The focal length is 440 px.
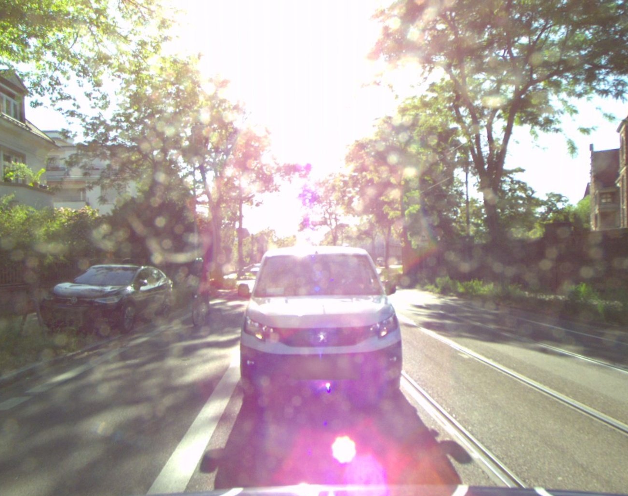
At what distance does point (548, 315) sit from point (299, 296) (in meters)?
8.55

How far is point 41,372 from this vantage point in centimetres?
690

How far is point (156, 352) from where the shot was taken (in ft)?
28.2

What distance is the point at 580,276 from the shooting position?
52.1 feet

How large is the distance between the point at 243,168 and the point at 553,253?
1044 inches

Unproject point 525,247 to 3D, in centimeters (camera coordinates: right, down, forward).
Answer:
(956, 0, 1977)

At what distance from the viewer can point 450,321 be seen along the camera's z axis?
38.9 ft

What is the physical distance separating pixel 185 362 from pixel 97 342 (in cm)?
341

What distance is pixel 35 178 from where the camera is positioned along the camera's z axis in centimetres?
2072

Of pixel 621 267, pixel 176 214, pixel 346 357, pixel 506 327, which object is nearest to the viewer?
pixel 346 357

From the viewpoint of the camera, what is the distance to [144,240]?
2733cm

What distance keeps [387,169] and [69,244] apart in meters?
19.8

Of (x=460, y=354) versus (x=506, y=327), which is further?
(x=506, y=327)

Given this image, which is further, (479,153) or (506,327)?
(479,153)

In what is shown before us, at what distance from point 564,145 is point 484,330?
1105 cm

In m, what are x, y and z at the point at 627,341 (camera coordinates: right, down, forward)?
(6.26, 1.87, 8.65)

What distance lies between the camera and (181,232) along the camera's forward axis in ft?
99.3

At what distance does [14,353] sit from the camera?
7627mm

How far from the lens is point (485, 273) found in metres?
24.1

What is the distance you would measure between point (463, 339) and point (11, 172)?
20.0 metres

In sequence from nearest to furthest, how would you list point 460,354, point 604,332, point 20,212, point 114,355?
point 460,354, point 114,355, point 604,332, point 20,212

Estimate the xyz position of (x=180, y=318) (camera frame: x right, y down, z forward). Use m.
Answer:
(-4.33, 2.29, 14.15)
